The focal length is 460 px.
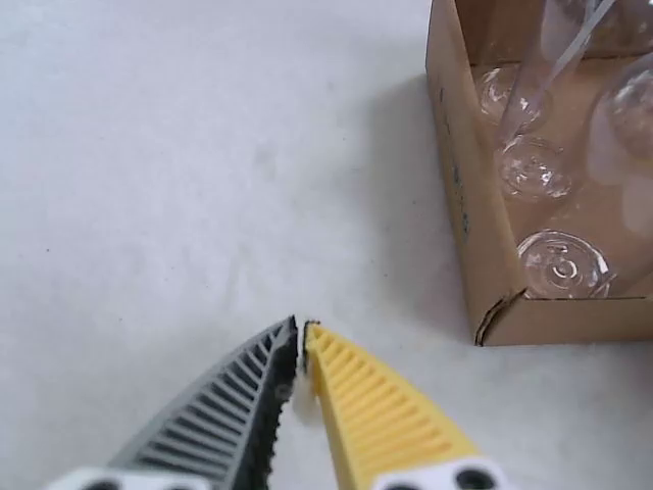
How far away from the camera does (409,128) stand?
0.22 meters

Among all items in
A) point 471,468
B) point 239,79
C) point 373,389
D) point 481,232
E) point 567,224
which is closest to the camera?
point 471,468

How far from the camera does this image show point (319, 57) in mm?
246

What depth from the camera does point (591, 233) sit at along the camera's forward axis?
0.19 m

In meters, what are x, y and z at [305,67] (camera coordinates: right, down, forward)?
(-0.011, -0.095, 0.244)

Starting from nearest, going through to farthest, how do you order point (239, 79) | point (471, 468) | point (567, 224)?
point (471, 468) → point (567, 224) → point (239, 79)

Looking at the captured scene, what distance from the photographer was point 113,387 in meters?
0.17

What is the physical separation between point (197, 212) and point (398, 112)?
107 millimetres

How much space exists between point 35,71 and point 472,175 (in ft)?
0.83

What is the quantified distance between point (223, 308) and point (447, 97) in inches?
4.94

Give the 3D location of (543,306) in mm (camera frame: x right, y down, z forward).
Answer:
(64, 17, 136)

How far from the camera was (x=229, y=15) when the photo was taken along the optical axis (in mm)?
271

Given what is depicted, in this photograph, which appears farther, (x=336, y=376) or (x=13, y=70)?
(x=13, y=70)

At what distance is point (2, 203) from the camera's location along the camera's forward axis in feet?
0.73

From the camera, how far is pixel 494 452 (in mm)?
152

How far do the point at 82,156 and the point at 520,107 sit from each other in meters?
0.21

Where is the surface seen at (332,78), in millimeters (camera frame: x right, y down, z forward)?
(3, -87, 239)

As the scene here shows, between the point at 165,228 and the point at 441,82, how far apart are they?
137mm

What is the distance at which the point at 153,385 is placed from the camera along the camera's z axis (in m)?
0.17

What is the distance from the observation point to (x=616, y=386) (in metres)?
0.16

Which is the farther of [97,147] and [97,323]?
[97,147]

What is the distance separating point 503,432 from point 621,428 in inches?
1.52

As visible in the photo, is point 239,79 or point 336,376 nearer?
point 336,376
